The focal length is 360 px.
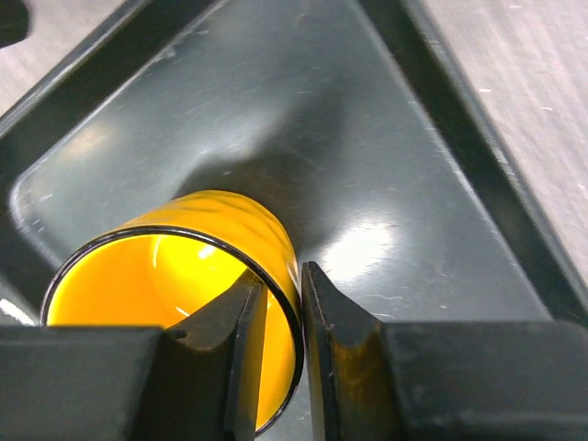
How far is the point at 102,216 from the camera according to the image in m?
0.196

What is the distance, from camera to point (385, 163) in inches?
7.28

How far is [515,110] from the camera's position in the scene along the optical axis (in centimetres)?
17.7

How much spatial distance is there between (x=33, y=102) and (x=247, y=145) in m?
0.097

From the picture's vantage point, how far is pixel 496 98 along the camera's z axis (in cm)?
17.6

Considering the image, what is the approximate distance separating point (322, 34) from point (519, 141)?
11.2 centimetres

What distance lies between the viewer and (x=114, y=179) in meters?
0.190

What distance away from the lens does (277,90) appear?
17.7 cm

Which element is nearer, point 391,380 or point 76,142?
point 391,380

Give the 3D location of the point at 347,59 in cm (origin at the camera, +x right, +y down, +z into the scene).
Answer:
(2.8, -7.9, 17.2)

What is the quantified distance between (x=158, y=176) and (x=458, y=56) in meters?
0.161

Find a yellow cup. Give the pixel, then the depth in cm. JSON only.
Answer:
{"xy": [211, 230], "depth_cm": 11.5}

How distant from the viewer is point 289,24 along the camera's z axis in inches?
6.63

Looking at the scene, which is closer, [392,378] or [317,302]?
[392,378]

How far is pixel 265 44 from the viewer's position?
17.1 cm

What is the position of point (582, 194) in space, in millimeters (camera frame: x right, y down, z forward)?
(154, -16, 188)

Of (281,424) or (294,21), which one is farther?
(281,424)

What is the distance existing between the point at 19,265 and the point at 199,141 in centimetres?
11.8
